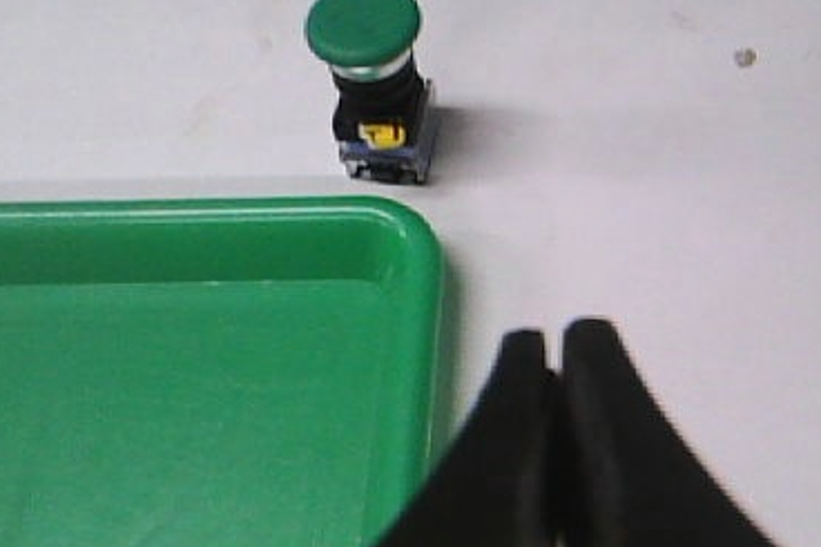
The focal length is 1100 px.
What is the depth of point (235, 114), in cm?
42.8
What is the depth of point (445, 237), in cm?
39.4
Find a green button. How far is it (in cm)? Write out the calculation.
Pixel: (362, 23)
Opposite edges: (306, 23), (420, 23)
Size in the image = 420 - 306 = 114 px
True size ≈ 3.7 cm
Depth = focal length · true size / size in the image = 1100 · 3.7 / 114 = 35.7 cm
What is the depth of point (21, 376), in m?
0.364
